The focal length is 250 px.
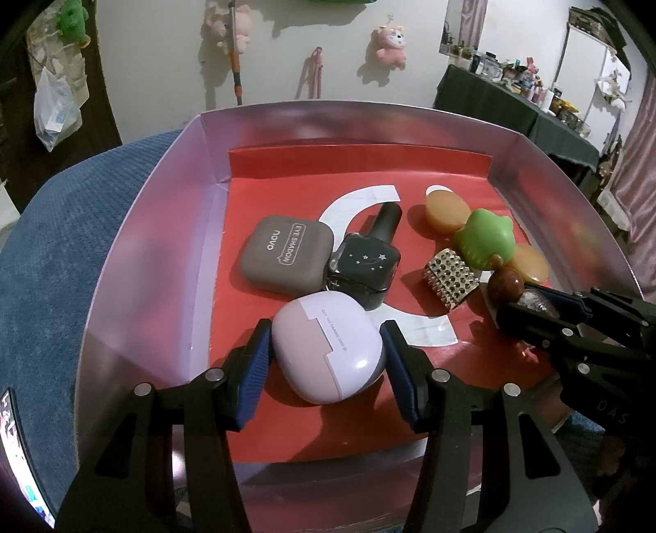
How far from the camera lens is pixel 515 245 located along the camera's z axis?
0.496ft

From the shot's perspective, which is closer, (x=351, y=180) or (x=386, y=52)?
(x=351, y=180)

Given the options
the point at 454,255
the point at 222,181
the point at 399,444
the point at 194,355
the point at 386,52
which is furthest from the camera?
the point at 386,52

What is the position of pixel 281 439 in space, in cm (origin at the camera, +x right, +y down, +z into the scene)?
(-2.0, 8.0, 9.2)

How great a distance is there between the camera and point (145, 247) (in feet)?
0.30

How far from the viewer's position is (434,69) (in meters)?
1.05

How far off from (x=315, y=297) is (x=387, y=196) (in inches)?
4.78

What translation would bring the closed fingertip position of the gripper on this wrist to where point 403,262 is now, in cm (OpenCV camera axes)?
(5.1, -3.5, 3.0)

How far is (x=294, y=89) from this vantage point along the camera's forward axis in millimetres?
1042

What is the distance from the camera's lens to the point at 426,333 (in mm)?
131

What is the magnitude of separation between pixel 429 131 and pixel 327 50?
3.777ft

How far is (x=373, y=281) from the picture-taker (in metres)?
0.13

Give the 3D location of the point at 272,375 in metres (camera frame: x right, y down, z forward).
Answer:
(-0.026, 0.055, 0.112)

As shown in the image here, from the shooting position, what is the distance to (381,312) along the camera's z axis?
138 millimetres

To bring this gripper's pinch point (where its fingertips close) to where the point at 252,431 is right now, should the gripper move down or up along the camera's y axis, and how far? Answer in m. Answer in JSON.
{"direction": "down", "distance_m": 0.043}

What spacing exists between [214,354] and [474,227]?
0.17 meters

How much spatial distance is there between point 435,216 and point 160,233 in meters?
0.17

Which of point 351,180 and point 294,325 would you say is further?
point 351,180

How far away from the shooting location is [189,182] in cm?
14.1

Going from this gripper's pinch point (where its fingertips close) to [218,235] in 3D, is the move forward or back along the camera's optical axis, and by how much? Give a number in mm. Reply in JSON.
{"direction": "forward", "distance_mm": 34}

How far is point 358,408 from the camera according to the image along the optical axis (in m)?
0.10

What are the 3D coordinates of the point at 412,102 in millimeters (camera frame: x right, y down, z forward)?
(510, -940, 1217)

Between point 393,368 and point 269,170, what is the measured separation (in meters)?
0.17

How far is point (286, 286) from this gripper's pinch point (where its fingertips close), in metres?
0.03

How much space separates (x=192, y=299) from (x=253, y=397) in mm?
77

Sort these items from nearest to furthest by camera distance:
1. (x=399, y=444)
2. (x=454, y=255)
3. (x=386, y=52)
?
(x=399, y=444) < (x=454, y=255) < (x=386, y=52)
